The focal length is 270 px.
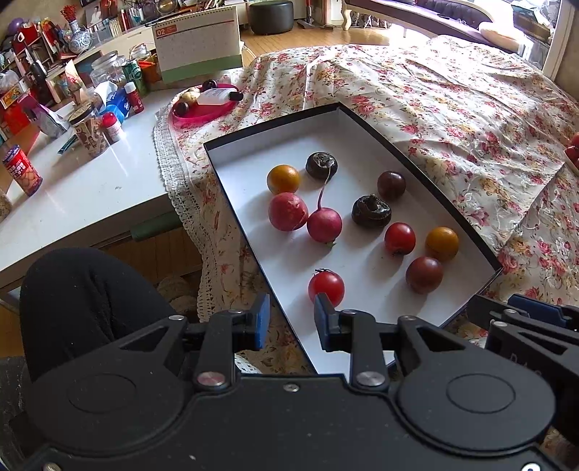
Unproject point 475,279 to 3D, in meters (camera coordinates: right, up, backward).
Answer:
(0.195, -0.046, -0.238)

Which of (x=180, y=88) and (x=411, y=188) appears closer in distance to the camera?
(x=411, y=188)

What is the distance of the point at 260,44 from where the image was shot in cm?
170.6

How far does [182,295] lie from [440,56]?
3.335 ft

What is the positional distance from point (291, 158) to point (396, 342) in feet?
1.012

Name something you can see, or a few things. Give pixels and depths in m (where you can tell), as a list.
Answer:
- pink tray (206, 111): 0.585 m
- orange tomato (441, 243): 0.247 m
- dark water chestnut (372, 210)
- dark purple tomato (391, 184): 0.296 m
- long root (324, 224): 0.264 m
- box lid (253, 151): 0.368 m

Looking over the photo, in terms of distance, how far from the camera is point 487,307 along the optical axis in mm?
126

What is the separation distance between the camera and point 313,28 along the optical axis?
1954 mm

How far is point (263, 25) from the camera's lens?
5.836 feet

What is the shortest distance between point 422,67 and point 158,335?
692 mm

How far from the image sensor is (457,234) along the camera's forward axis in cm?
26.0

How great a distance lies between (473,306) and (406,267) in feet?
0.405

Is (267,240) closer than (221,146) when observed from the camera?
Yes

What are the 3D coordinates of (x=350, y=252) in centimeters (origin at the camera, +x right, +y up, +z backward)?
(6.0, -1.7, -27.7)

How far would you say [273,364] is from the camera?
0.228 metres

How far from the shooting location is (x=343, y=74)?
449mm

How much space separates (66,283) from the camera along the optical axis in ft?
0.398

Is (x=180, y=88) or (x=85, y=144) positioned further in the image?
(x=180, y=88)
